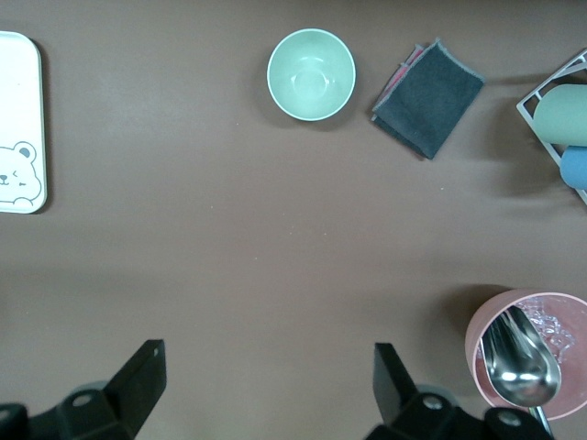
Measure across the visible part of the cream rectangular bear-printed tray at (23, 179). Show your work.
True size ≈ 26.6 cm
Edges: (23, 36), (23, 213)
Size in the image = 213 - 36 = 177 px
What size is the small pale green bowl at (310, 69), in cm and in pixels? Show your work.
True size ≈ 12.1 cm
Edges: (279, 106), (342, 43)
Size in the image = √((342 - 279)² + (106 - 43)²) = 89 px
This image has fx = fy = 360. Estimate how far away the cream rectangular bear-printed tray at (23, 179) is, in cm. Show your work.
Depth = focal length × true size / size in the image = 360 × 26.6 / 177 = 54.1 cm
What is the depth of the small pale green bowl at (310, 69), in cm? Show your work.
Depth = focal length × true size / size in the image = 360 × 12.1 / 89 = 48.9 cm
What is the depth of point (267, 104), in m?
0.541
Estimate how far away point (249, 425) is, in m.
0.627
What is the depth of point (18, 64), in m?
0.528
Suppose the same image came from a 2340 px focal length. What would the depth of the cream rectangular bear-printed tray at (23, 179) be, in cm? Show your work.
Depth = focal length × true size / size in the image = 2340 × 26.6 / 177 = 351.7 cm
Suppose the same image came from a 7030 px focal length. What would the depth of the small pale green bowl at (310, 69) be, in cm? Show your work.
Depth = focal length × true size / size in the image = 7030 × 12.1 / 89 = 955.8 cm
